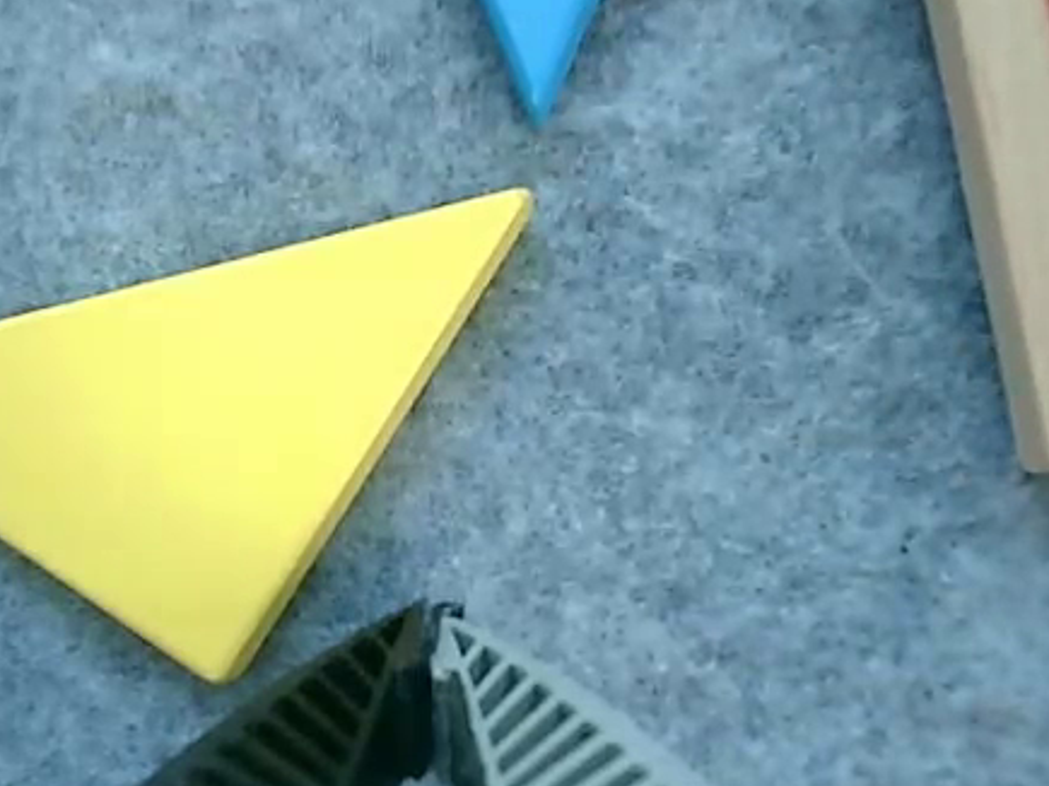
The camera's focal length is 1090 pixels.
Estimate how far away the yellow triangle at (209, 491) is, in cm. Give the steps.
Actual size ~ 4.5 cm
Edges: (155, 281), (252, 657)
Apparent size = sqrt((252 - 155)**2 + (657 - 281)**2) = 388 px
Depth = focal length * actual size / apparent size = 1090 * 4.5 / 388 = 12.6 cm
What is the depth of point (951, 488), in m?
0.124
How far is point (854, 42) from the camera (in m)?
0.127
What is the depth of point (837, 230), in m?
0.126
